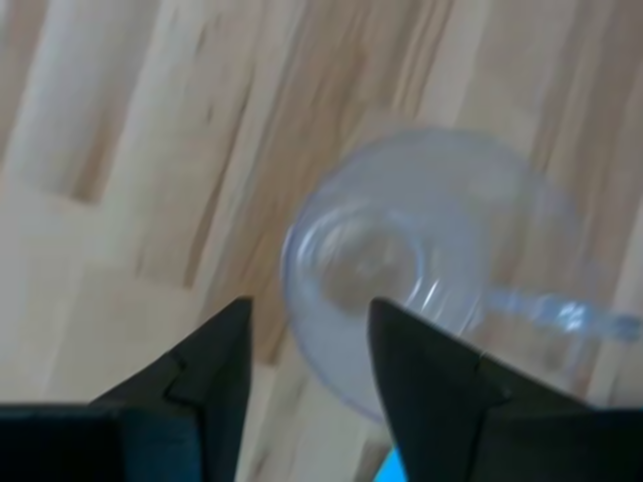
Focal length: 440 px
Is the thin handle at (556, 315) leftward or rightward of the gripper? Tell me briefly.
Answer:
I'd say right.
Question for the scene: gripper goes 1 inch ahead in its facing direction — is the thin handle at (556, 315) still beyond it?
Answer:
Yes.
